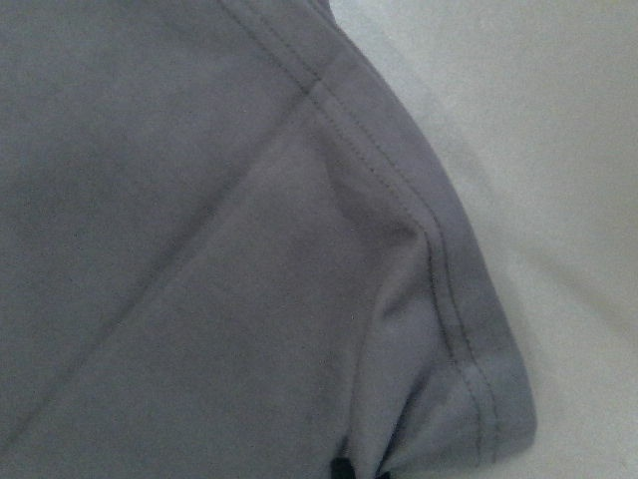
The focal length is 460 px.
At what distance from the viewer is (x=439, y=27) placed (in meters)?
0.160

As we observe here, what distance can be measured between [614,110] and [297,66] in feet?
0.355

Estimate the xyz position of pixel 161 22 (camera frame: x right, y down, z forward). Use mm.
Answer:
(-57, -77, 165)

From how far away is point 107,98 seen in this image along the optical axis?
0.545 ft

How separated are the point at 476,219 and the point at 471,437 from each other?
0.234 ft

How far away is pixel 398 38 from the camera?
0.528 feet

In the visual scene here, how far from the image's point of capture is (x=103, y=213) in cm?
16.6

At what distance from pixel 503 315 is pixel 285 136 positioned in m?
0.096

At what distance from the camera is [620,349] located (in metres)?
0.151

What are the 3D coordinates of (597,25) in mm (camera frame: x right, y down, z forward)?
(94, -72, 155)

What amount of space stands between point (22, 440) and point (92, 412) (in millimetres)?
29

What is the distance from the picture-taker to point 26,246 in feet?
0.553

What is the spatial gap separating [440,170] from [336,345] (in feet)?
0.227

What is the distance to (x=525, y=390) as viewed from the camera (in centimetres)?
15.1

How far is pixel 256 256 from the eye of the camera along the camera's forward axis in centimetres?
16.0

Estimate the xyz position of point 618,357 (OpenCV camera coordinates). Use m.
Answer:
(0.098, 0.039, 0.151)

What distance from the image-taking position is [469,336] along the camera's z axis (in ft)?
0.499

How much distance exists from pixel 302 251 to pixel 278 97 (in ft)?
0.179
